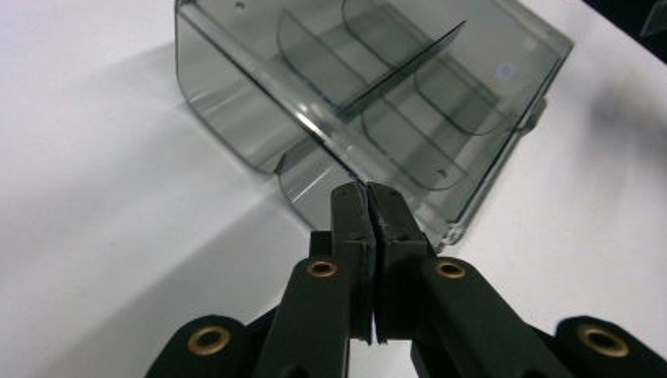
Q1. How far does the camera sit from the surface at column 353, row 195, in centimeters?
A1. 9.9

Q2. How far does the camera sit from the box at pixel column 394, row 84, in centimeters?
A2. 19.5

Q3. How far does the camera sit from the surface at column 571, row 54, in centimeters?
A3. 34.3

